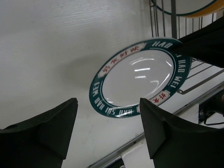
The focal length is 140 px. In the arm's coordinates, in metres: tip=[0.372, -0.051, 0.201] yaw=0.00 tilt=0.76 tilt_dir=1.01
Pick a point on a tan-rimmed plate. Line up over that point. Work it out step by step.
Tan-rimmed plate: at (189, 7)
Spot straight below the gripper: (91, 88)
Error right in the picture ≈ 0.232 m
Error up in the picture ≈ 0.138 m
Picture right, in the arm's axes = (cos(yaw), sin(yaw)) = (cos(0.00), sin(0.00)) = (1.000, 0.000)
Picture up, in the arm's axes = (-sin(yaw), cos(yaw)) = (0.000, 1.000)
Move = error right · picture right + error up · picture up = 0.232 · (1.000, 0.000) + 0.138 · (0.000, 1.000) = (0.232, 0.138) m
New position = tip + move = (0.372, -0.051) + (0.232, 0.138) = (0.604, 0.087) m
Distance to move = √(0.232² + 0.138²) = 0.270 m
Lined up to begin with (within 0.02 m)? 0.270 ≥ 0.02, so no
